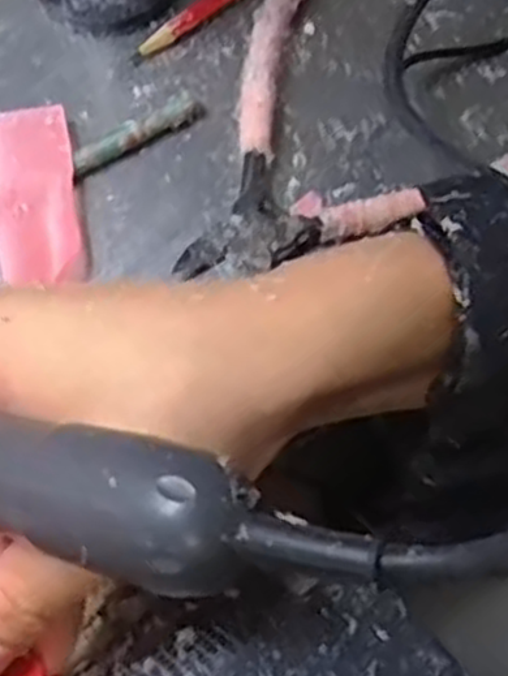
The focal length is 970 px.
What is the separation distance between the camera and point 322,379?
226 mm

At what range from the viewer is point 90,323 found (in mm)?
223

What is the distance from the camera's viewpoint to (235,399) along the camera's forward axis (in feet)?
0.723

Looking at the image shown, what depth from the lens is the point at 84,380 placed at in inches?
8.55

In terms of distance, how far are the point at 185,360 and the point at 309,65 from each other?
7.30 inches

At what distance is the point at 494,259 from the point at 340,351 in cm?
4.3

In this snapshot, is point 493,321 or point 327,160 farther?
point 327,160

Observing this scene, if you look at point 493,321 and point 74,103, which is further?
point 74,103

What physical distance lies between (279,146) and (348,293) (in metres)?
0.132

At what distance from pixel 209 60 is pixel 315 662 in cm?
23.7

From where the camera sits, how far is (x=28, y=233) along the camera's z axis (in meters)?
0.320

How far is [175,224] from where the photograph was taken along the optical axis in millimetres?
335

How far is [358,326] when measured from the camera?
22.7cm

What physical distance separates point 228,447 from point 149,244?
0.129 meters

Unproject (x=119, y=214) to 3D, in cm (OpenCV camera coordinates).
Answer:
(-4.7, -4.4, 33.6)

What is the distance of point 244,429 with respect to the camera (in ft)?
0.726

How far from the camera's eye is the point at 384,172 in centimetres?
34.9

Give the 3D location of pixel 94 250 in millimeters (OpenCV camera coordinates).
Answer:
(-55, -30, 329)

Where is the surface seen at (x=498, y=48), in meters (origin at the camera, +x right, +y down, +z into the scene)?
(0.093, -0.111, 0.375)

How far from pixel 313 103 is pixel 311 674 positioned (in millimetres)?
220
